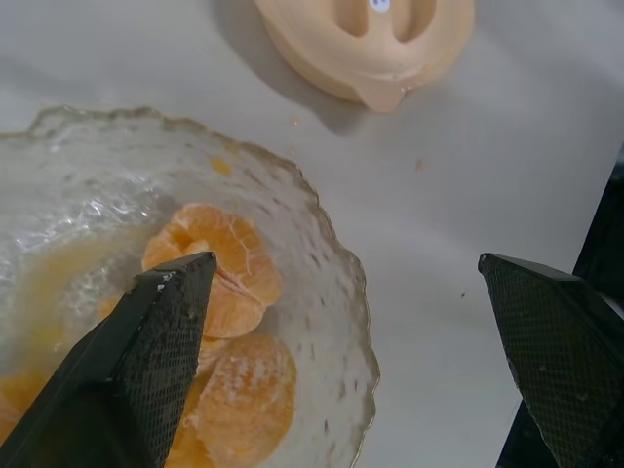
In the comparison between the orange segments @ (229,283) and the surface at (532,381), the closer to the camera is the surface at (532,381).
The surface at (231,292) appears at a camera distance of 16.9 cm.
From the viewpoint of this photo, the surface at (327,283) is 19.6 cm away.
The z-distance from the camera to the surface at (563,405) is 7.0 cm.
The orange segments @ (229,283) and the surface at (409,243) sit about 10.3 cm from each other.
